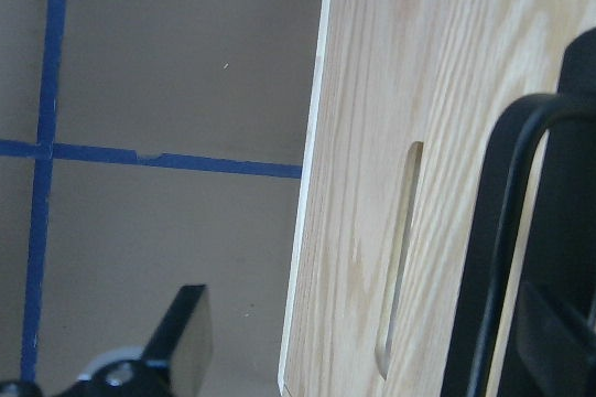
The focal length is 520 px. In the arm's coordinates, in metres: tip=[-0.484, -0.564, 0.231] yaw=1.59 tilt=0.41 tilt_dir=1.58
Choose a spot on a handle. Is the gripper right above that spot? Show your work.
Handle: pixel (500, 277)
Spot straight below the gripper: (223, 170)
Gap right in the image ≈ 0.028 m
Gap up in the image ≈ 0.013 m (measured in the arm's xy plane; from this camera angle, the point appears below the landing spot)
Image right, in the arm's axes = (cos(yaw), sin(yaw)) = (cos(1.59), sin(1.59)) = (-0.019, 1.000)
Image up, in the arm's axes = (-sin(yaw), cos(yaw)) = (-1.000, -0.019)
Move = gap right × image right + gap up × image up = 0.028 × (-0.019, 1.000) + 0.013 × (-1.000, -0.019) = (-0.014, 0.028) m
Goal = tip + move = (-0.484, -0.564) + (-0.014, 0.028) = (-0.498, -0.536) m
Distance to move = √((-0.014)² + 0.028²) = 0.031 m
Lined up (within 0.02 m)? 0.031 ≥ 0.02, so no
